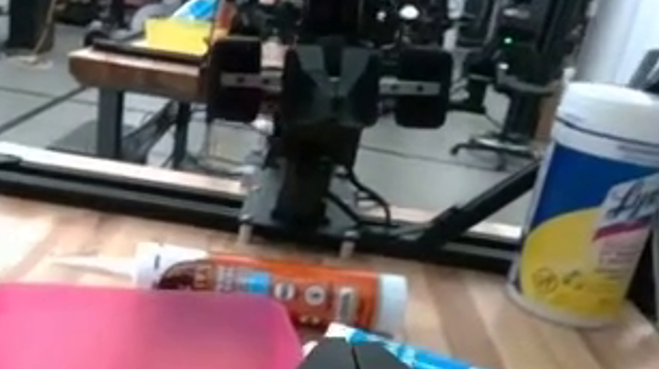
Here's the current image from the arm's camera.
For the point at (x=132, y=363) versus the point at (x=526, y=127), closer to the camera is the point at (x=132, y=363).
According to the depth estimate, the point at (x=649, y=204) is 25 inches from the camera.
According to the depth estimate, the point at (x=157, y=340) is 17 inches from the camera.
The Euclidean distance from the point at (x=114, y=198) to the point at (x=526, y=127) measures 150 inches.
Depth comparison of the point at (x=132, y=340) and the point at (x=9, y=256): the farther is the point at (x=9, y=256).
